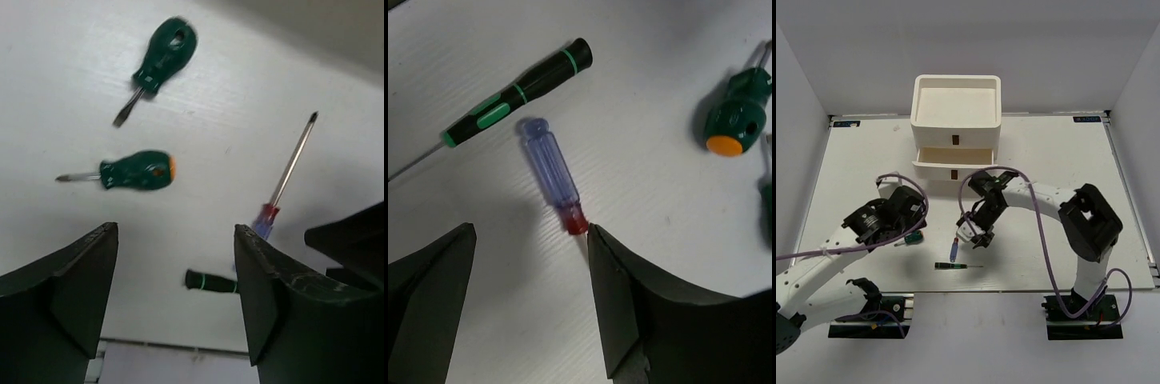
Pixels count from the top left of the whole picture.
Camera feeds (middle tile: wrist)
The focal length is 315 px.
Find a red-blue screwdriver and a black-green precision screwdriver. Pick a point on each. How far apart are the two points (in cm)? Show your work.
Red-blue screwdriver: pixel (550, 172), depth ≈ 18.7 cm
Black-green precision screwdriver: pixel (515, 94), depth ≈ 17.6 cm
Gap across the image ≈ 4.7 cm
Depth gap = 18.7 - 17.6 = 1.1 cm
Distance = √(gap across the image² + depth gap²) = √(4.7² + 1.1²) = 4.8 cm
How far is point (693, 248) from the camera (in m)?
0.227
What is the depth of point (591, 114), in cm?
20.1
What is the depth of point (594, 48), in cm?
19.8
